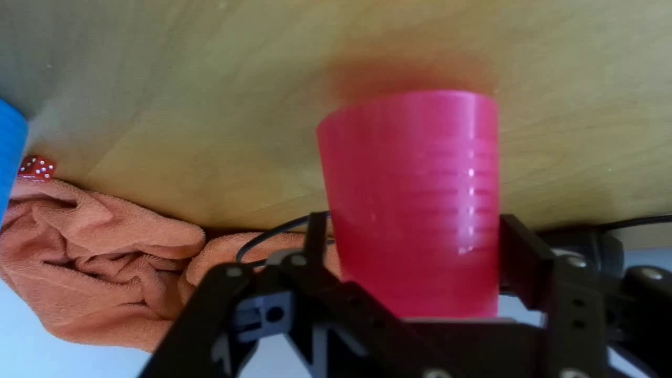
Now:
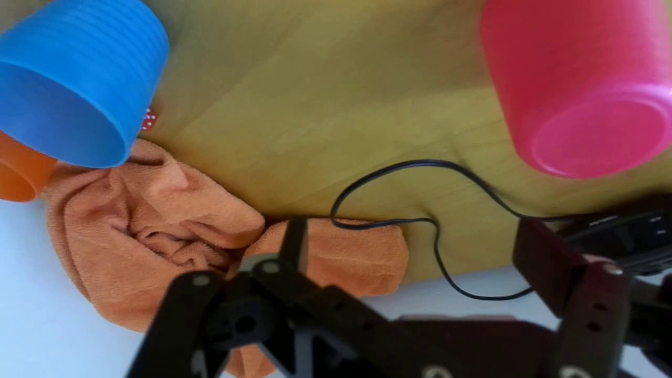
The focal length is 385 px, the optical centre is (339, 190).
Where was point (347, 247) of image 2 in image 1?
hidden
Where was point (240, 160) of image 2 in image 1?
[156, 194]
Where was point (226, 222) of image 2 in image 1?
[162, 242]
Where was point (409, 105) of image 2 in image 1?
[297, 161]
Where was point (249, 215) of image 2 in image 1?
[186, 233]
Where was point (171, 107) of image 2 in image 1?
[64, 158]
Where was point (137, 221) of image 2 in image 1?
[70, 252]
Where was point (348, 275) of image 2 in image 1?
hidden
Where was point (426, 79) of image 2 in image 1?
[304, 143]
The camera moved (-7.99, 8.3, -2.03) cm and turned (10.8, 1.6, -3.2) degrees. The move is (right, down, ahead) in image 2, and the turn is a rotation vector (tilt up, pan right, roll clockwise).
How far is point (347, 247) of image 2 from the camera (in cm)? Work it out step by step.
Match in image 1: hidden, so can't triangulate
Depth ≈ 39.6 cm
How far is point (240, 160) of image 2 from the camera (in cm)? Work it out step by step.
Match in image 1: (156, 194)
Lens distortion: small
Without the rotation = (156, 194) rotated by (-10.8, -1.6, 3.2) degrees = (137, 257)
Parallax in x = 137 - 240 = -103 px
Pixels from centre = 137 - 339 = -202 px
Depth = (focal length × move right - pixels from centre × move ahead) / parallax = (385 × (-7.99) - (-202) × (-2.03)) / (-103) = (-3076.15 - 410.06) / (-103) = -3486.21 / (-103) = 33.8 cm
